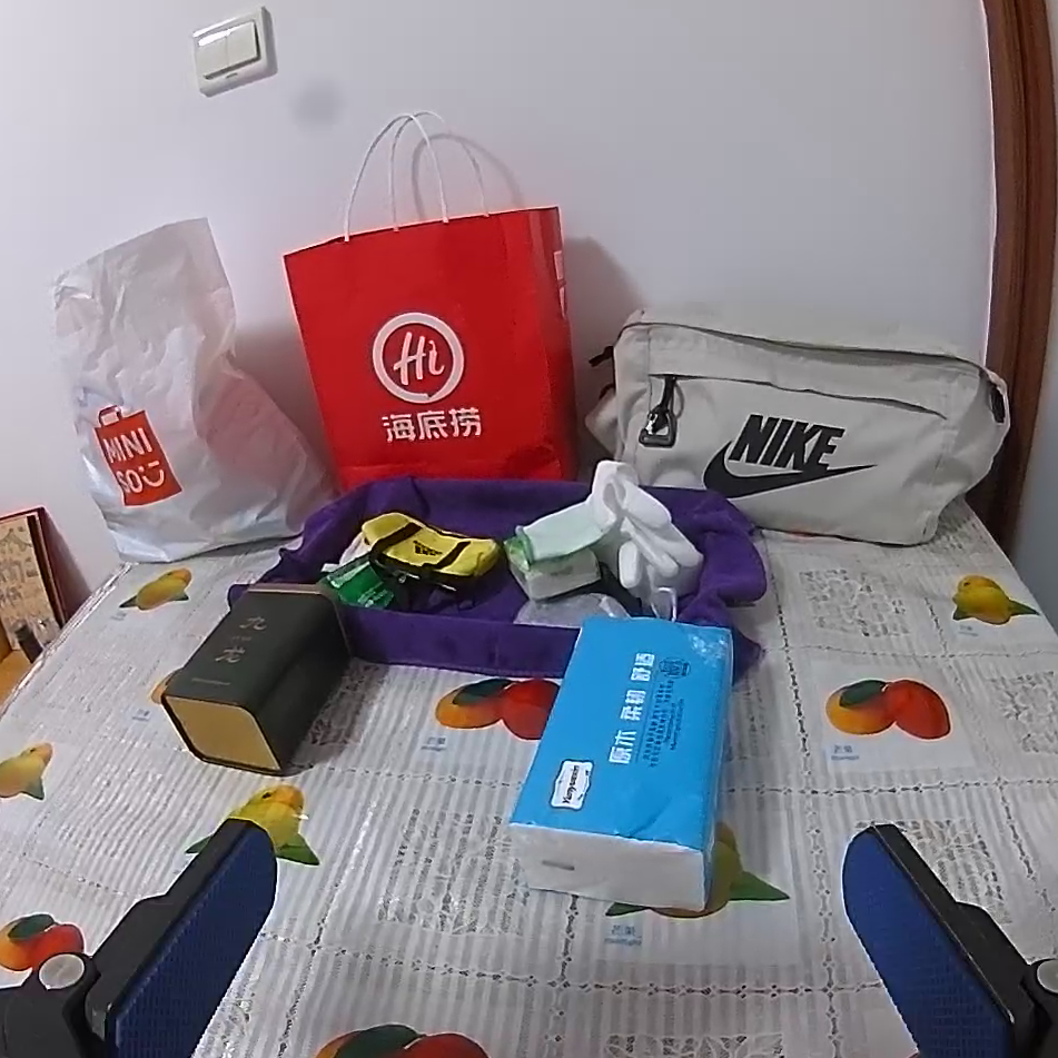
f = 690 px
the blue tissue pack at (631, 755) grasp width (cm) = 8.9
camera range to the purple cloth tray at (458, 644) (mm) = 453
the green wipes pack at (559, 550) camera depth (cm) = 47.7
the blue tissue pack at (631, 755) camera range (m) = 0.313
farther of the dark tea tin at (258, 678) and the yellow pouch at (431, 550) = yellow pouch
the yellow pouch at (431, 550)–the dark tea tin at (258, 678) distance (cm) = 19.8
